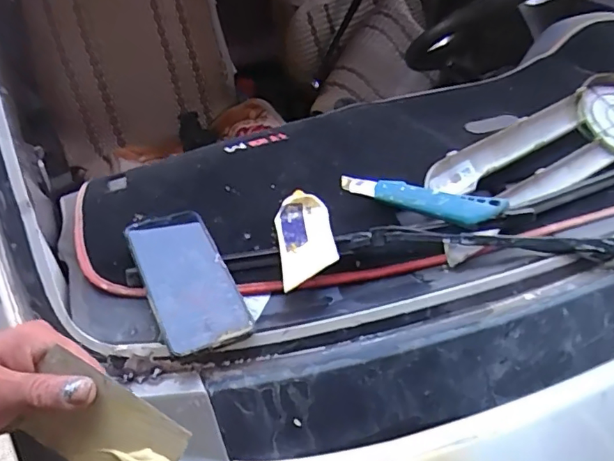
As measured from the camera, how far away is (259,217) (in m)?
0.575

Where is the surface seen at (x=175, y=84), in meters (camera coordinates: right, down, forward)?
(-0.362, -0.401, 1.422)

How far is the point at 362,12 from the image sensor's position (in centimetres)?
157.2

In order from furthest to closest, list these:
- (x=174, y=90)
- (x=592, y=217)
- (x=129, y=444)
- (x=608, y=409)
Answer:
(x=174, y=90) → (x=592, y=217) → (x=608, y=409) → (x=129, y=444)

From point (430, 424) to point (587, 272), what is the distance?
23.8 cm

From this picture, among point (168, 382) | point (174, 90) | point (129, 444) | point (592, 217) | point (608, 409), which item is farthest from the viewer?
point (174, 90)

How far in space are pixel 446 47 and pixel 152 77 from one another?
0.765 metres

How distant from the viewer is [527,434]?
49.0 centimetres

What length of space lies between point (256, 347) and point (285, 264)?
85 millimetres

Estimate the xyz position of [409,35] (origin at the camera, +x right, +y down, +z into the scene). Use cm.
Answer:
(30.1, -57.3, 154.2)

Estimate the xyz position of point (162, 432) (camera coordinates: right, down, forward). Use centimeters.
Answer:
(-9.5, 13.3, 33.4)

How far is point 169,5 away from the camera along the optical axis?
4.578 feet

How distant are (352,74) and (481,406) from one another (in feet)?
3.601

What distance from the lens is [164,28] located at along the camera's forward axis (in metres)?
1.389

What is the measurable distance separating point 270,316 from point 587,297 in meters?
0.324

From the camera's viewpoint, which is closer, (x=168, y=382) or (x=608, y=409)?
(x=168, y=382)

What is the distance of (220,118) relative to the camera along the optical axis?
4.858 ft

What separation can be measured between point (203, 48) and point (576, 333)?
1250 mm

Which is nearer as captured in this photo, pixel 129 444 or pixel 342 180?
pixel 129 444

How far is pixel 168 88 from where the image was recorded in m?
1.415

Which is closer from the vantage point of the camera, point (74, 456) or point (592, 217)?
point (74, 456)

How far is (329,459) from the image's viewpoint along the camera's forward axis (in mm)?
444

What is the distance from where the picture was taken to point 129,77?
137.1 cm
